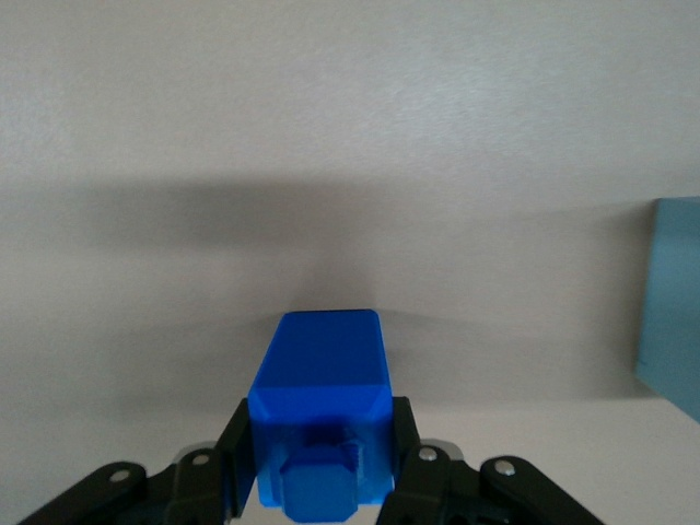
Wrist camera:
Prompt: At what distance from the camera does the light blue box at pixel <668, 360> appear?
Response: roughly 0.184 metres

